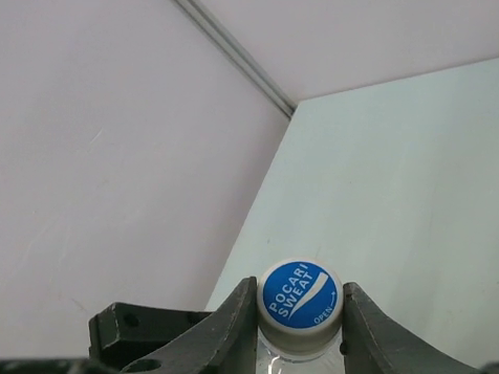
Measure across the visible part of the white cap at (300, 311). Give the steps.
Actual size ~ 3.2 cm
Opposite edges: (300, 258), (300, 354)
Size in pixels = 354 - 258 = 96 px
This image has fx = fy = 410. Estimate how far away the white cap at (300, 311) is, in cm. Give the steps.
Distance from the camera = focal length * actual size / size in pixels = 410 * 3.2 / 96 = 13.7 cm
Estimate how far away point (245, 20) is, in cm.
82.6
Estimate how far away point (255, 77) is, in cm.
95.4
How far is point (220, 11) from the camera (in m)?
0.83
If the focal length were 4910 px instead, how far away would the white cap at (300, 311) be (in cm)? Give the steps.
Distance from the camera = focal length * actual size / size in pixels = 4910 * 3.2 / 96 = 163.7 cm
